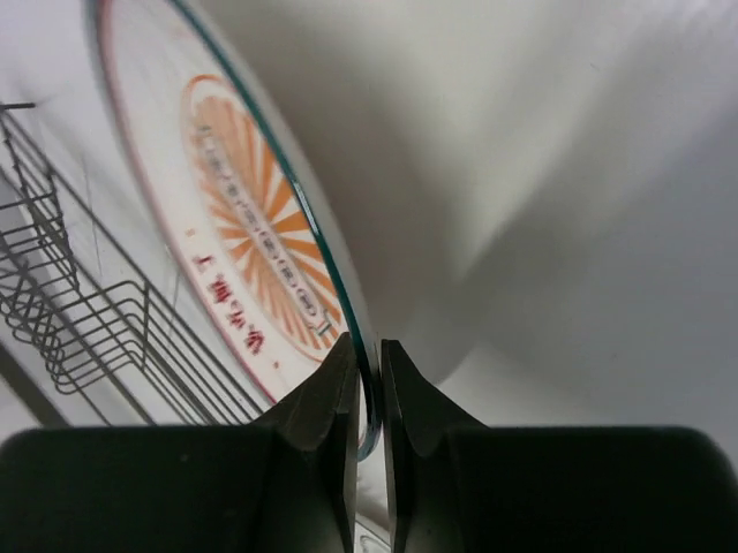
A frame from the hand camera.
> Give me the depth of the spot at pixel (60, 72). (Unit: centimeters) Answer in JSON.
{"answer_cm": 26.5}
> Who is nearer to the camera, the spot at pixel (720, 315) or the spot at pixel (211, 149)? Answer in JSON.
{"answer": "spot at pixel (720, 315)"}
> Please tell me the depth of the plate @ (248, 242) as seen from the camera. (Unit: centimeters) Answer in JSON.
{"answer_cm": 20.8}
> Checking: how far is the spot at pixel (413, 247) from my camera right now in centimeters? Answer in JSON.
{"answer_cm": 15.4}
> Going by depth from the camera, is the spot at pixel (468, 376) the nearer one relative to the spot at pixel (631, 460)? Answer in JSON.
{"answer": false}
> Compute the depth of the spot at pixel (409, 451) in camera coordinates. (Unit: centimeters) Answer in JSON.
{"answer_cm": 6.7}
